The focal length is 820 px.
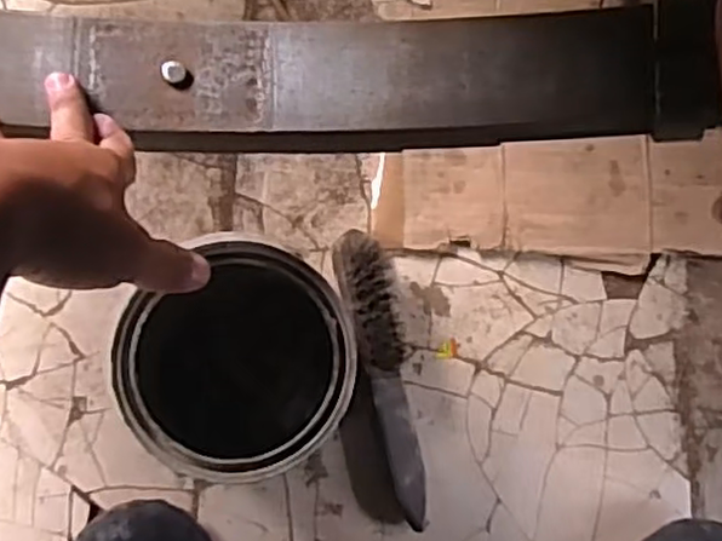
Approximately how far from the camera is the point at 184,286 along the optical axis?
1.234 feet

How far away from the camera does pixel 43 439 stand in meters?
0.656

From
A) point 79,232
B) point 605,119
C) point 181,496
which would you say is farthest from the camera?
point 181,496

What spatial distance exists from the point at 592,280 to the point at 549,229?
2.31 inches

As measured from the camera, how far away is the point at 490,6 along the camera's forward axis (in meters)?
0.721

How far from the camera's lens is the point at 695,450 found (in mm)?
680

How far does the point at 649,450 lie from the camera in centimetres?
67.5

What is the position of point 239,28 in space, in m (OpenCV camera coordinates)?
(-0.066, -0.132, 0.453)

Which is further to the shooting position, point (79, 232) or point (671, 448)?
point (671, 448)

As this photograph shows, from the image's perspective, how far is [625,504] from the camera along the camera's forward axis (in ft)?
2.177

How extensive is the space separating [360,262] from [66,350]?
0.815 feet

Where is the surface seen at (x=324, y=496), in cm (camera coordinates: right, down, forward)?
(-2.9, 18.0, 65.2)

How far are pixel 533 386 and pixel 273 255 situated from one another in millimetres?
270

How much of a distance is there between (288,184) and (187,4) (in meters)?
0.180

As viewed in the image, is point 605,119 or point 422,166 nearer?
point 605,119

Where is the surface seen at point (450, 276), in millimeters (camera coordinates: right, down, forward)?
(75, 5, 693)

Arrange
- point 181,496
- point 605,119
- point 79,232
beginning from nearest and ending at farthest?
1. point 79,232
2. point 605,119
3. point 181,496

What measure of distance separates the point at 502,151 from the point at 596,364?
0.653ft

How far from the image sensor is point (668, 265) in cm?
71.2

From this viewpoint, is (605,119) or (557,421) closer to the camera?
(605,119)

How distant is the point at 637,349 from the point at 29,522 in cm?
51.4

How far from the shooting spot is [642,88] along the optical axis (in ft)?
1.401

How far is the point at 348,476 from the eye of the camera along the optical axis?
25.79 inches
